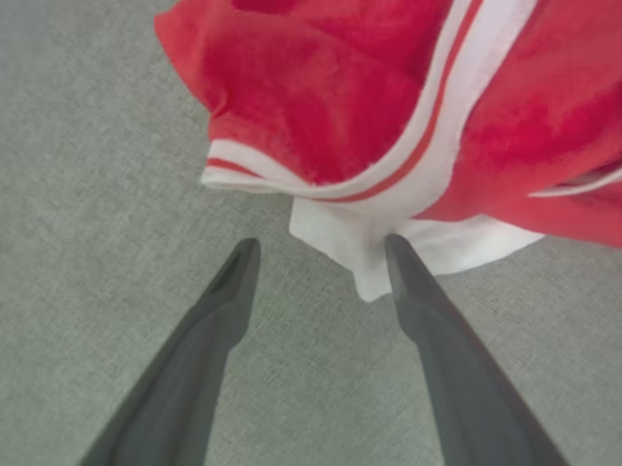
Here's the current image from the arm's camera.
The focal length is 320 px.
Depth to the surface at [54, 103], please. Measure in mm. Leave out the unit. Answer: 126
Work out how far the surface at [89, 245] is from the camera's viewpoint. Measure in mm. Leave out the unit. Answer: 132
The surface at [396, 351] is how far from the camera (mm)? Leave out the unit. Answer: 128
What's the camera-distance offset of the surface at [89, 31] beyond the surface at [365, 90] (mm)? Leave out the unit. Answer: 45
